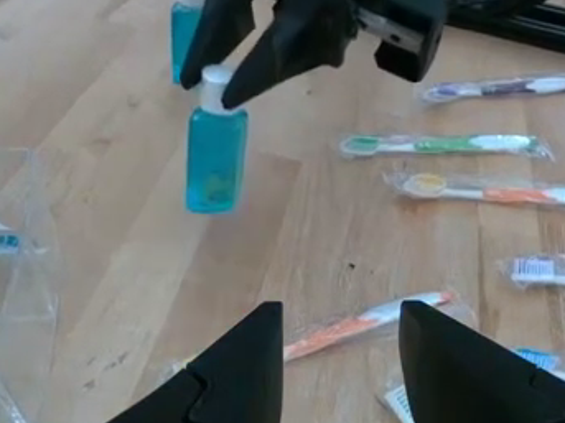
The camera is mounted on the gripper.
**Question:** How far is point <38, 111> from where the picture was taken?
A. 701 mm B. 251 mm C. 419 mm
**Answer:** C.

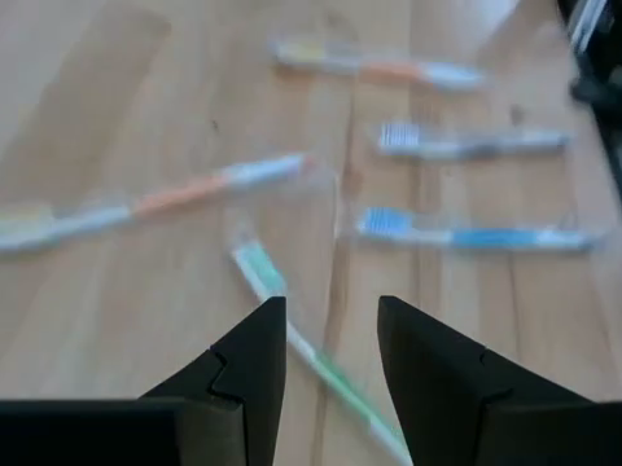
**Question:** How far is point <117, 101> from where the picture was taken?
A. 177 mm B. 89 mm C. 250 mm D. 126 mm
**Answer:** C.

